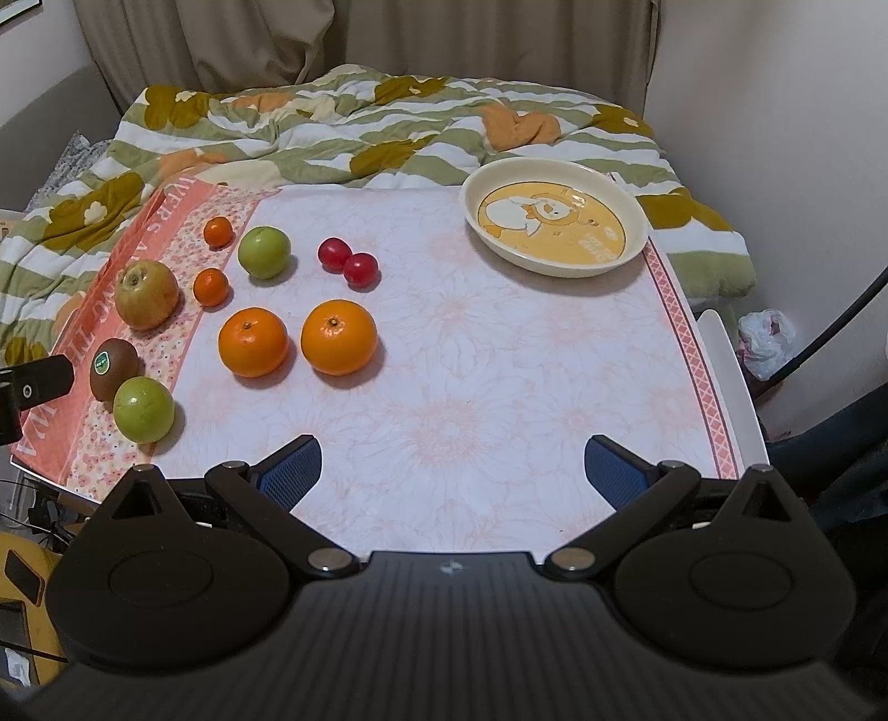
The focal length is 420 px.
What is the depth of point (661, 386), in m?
0.31
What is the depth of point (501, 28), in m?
1.13
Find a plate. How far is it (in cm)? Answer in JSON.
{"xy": [559, 218], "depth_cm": 43.0}
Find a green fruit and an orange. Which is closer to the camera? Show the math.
Green fruit: at (143, 404), depth: about 24.9 cm
Orange: at (337, 341), depth: about 29.1 cm
Depths: 24.9 < 29.1
Closer to the camera: green fruit
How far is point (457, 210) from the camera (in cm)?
44.4
